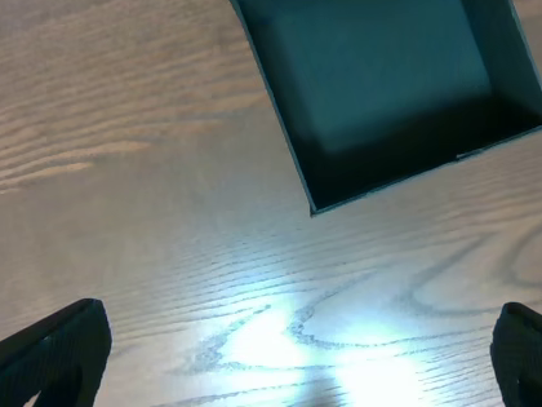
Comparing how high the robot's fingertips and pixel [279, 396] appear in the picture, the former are higher.
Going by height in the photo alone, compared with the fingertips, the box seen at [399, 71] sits higher.
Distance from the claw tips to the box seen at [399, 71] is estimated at 337 millimetres.
